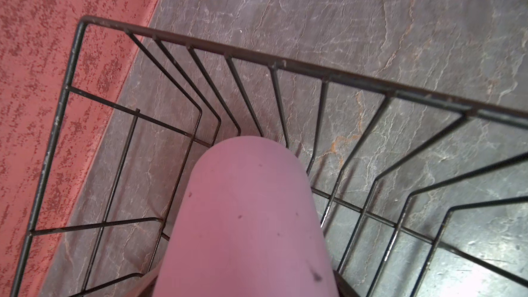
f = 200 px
1. How far vertically does the dish rack near (470, 110) sit from the gripper's forward line, in the gripper's own frame in mm? A rough figure will do. Reply in plain English.
The dish rack near (470, 110) is 74 mm up.
2. Is the gripper more to the left than the dish rack near (470, 110) is?
Yes
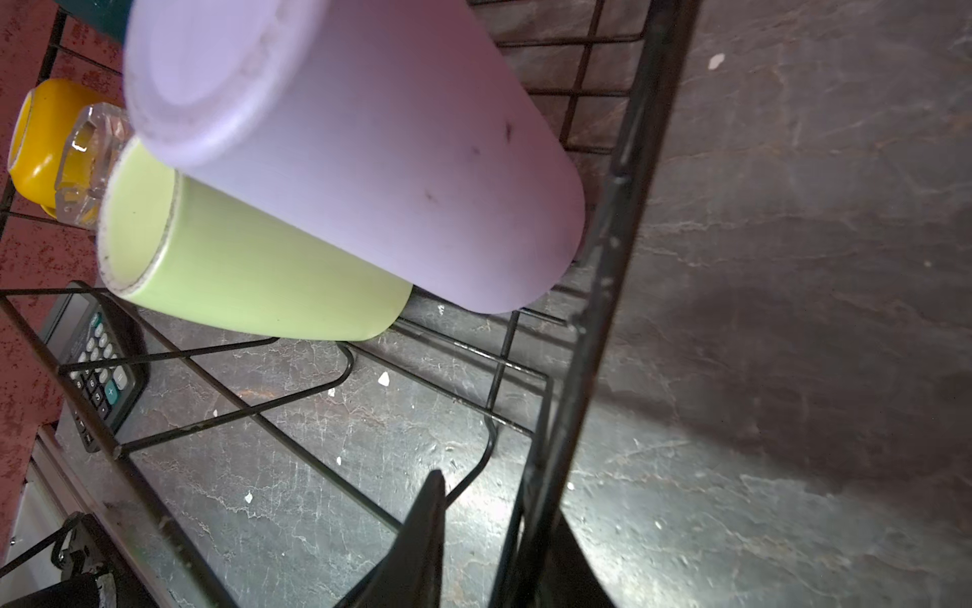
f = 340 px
3. Is the gripper more to the left than the dish rack near (534, 528) is?
Yes
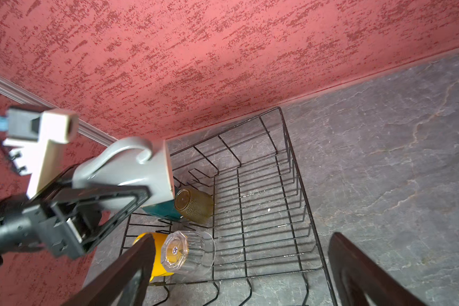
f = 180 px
4. Is the gripper more to the left than the yellow mug near (160, 237) is?
No
